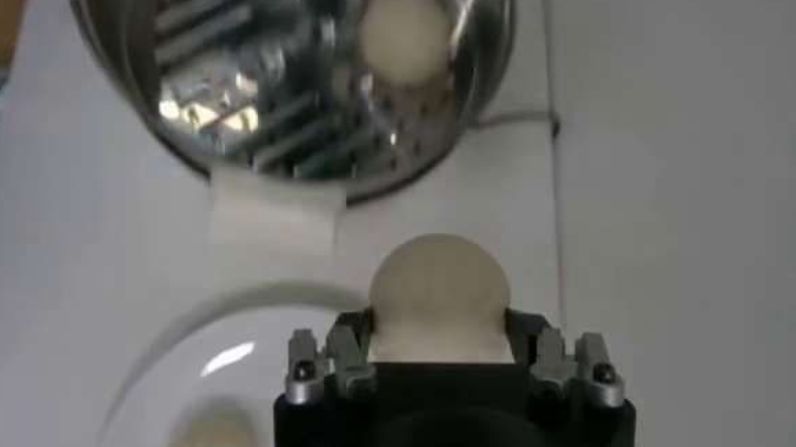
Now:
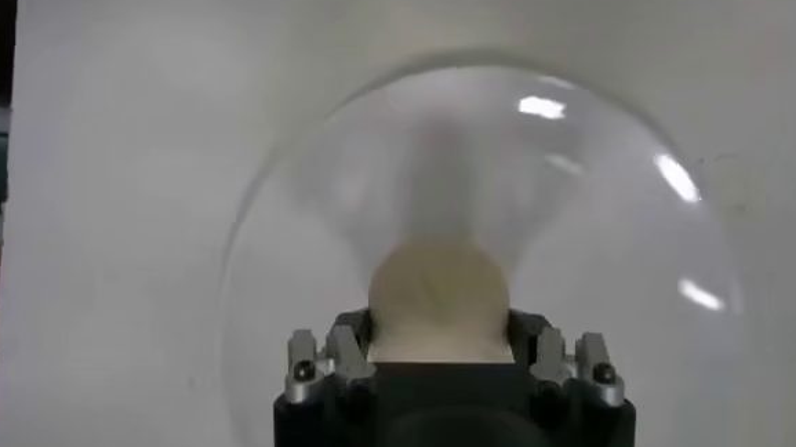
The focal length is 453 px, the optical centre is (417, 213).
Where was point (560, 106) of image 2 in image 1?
hidden
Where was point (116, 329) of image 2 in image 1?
out of view
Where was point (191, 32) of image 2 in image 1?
[106, 310]
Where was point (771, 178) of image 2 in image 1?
hidden
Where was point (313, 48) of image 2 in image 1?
[191, 321]
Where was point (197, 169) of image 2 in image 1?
[96, 408]
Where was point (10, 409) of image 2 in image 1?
out of view
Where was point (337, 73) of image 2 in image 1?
[205, 338]
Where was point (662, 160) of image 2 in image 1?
hidden
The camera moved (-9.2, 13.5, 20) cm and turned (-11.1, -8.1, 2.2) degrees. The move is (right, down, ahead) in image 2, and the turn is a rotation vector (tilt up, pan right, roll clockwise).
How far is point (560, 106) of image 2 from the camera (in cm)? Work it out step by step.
Same point in image 1: hidden, so can't triangulate
Depth by eye ~ 28.8 cm
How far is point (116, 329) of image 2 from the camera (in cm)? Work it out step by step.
Same point in image 1: out of view, so can't triangulate
Depth by eye ~ 28.0 cm
